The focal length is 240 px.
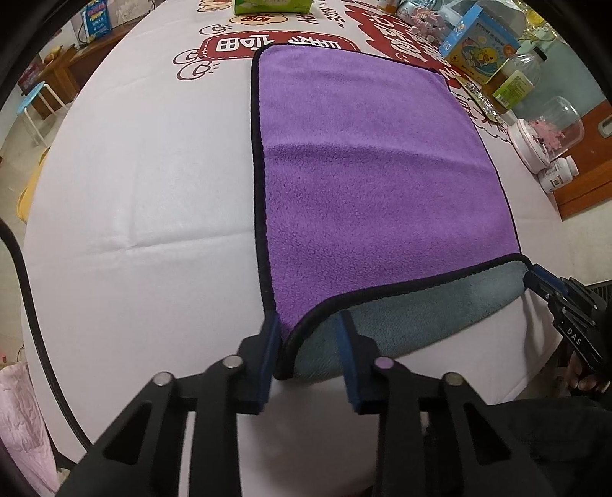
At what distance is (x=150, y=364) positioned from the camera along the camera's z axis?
11.9 cm

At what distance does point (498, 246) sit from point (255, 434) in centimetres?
27.4

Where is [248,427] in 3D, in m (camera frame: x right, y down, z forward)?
(-0.037, 0.111, 0.122)

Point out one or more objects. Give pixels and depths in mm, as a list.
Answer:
- purple towel (363,164): 170 mm
- grey underside (413,306): 145 mm

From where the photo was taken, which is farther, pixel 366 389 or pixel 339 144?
pixel 339 144

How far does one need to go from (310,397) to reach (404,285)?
0.316 ft

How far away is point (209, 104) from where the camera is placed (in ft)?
0.540

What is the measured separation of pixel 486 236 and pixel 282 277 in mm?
200

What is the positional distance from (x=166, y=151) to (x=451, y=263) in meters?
0.245

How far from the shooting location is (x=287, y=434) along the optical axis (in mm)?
125

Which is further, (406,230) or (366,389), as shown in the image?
(406,230)

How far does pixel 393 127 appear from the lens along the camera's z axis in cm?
18.7

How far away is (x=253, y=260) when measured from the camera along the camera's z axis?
14.6 cm

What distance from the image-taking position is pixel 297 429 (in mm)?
127

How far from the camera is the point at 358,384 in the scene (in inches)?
2.77

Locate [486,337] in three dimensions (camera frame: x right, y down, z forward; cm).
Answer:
(17.7, 7.6, 16.8)

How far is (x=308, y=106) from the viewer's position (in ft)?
0.573
